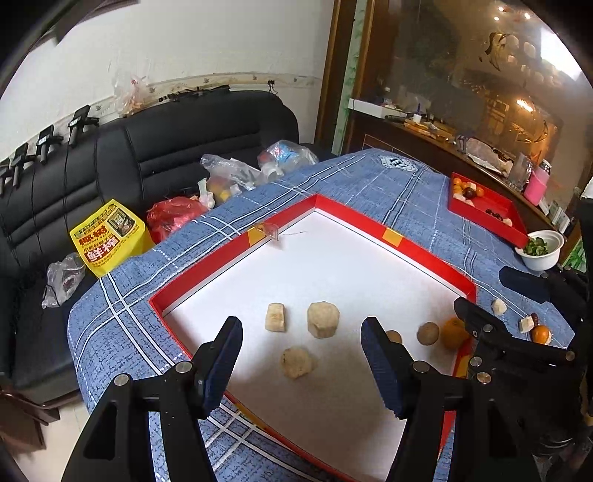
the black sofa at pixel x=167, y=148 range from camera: 776 millimetres
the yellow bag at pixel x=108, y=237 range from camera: 531 millimetres
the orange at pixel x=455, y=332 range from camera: 182 millimetres
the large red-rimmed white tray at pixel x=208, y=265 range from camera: 209 millimetres
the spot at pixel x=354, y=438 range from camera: 131 millimetres
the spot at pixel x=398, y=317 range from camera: 216 millimetres
